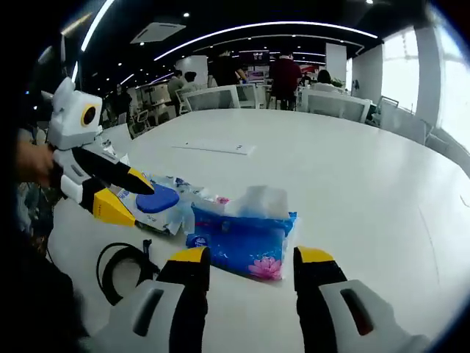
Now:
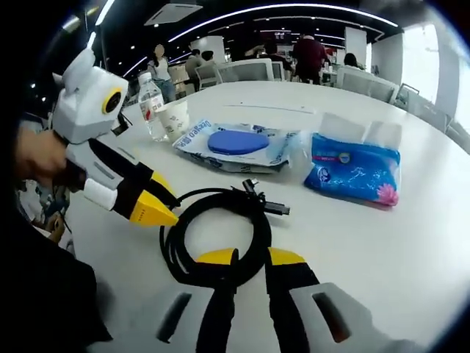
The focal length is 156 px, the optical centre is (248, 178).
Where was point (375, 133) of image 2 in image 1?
[254, 203]
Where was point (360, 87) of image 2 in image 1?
[327, 108]
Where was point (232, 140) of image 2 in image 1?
[152, 197]
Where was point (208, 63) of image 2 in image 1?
[189, 85]
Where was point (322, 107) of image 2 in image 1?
[265, 143]
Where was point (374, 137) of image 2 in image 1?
[253, 207]
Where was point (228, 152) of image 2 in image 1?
[144, 210]
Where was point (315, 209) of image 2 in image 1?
hidden
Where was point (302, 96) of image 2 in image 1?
[252, 129]
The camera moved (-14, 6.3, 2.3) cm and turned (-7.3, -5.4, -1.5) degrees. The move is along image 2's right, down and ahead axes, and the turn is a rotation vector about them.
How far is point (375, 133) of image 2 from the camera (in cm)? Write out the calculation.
In image 1: (254, 203)
Lens distortion: too large to triangulate
Depth ≈ 14.2 cm
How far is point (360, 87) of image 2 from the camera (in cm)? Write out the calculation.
In image 1: (327, 108)
Lens distortion: too large to triangulate
Depth ≈ 64.5 cm
